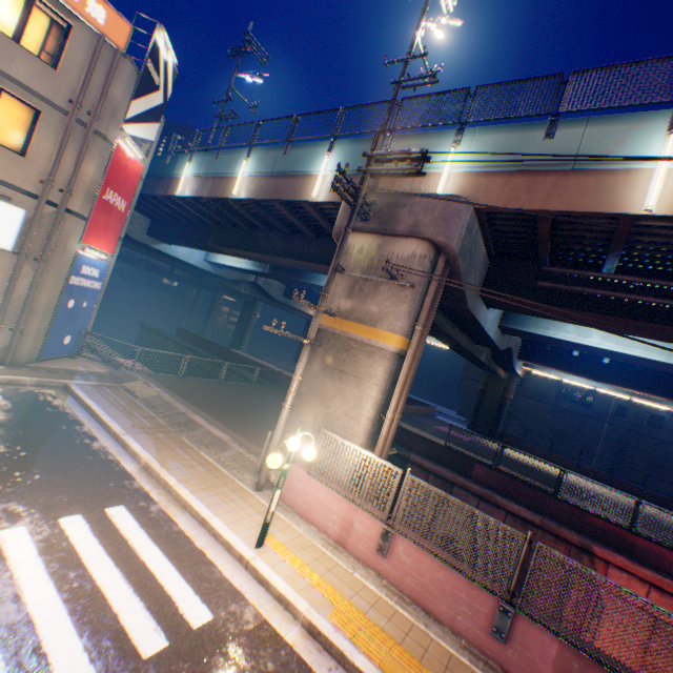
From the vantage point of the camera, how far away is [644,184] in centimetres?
775

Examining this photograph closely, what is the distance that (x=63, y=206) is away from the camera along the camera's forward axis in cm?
1158

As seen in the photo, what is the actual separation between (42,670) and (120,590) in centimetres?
125

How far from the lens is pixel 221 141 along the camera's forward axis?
17.3 meters

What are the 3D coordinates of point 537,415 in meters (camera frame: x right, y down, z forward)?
(25.47, 10.04, 42.56)

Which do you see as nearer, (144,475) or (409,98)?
(144,475)

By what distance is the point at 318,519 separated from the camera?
7988 millimetres

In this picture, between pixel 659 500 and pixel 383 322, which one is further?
pixel 659 500

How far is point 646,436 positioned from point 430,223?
1786 inches

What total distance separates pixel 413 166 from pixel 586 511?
591 inches

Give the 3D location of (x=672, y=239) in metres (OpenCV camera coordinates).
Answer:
(8.53, -2.47, 8.54)

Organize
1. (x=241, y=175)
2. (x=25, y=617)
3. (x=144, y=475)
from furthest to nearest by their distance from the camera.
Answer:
(x=241, y=175) > (x=144, y=475) > (x=25, y=617)

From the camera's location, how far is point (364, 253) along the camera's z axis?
1055 centimetres

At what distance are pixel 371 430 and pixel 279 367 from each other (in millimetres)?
25647

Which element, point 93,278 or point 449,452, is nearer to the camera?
point 93,278

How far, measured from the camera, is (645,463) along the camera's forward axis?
3741cm

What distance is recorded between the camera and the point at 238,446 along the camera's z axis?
10.6 metres

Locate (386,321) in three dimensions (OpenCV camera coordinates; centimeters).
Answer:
(144, -44, 968)

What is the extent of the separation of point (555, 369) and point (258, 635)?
27.4 meters

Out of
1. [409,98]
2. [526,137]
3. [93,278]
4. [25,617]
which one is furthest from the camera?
[93,278]

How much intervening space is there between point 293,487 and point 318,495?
754mm

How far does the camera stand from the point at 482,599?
5.99m

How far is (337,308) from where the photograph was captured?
10.7 m
